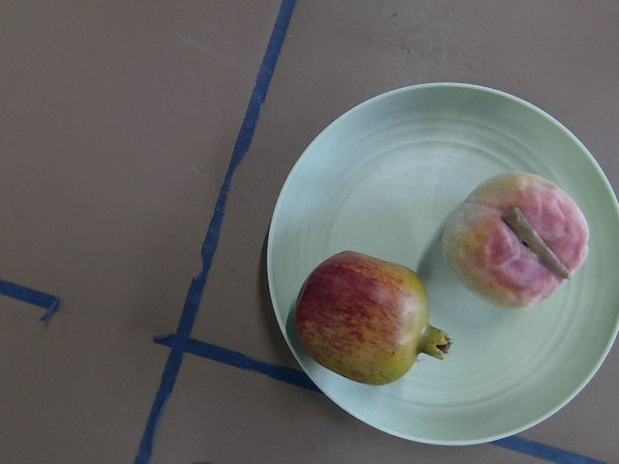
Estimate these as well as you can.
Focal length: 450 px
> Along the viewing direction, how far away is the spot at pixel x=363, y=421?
About 30.3 centimetres
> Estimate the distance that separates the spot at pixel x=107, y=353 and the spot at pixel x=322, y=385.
About 15.1 centimetres
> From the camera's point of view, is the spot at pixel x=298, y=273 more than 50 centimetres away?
No
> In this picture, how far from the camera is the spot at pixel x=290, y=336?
About 28.3 centimetres
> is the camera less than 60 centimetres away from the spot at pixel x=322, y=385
Yes
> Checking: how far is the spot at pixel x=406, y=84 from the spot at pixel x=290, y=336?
About 19.3 centimetres
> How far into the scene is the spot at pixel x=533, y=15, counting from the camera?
About 32.1 centimetres
